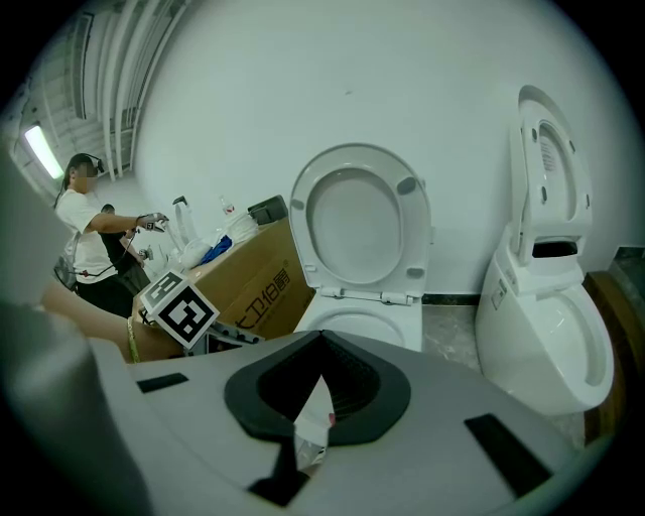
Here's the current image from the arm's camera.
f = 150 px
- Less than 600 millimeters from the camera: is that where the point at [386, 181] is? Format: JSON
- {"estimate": true}
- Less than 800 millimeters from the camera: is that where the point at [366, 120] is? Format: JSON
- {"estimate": true}
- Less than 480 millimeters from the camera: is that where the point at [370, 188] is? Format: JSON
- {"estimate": true}
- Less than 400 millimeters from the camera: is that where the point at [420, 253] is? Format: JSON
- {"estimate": true}
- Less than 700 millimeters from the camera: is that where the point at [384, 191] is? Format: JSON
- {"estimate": true}
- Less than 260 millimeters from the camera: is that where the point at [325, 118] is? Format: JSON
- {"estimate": false}
